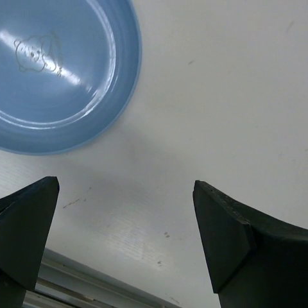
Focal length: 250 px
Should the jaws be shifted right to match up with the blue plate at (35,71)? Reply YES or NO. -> NO
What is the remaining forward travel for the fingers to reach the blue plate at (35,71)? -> Something like 13.9 cm.
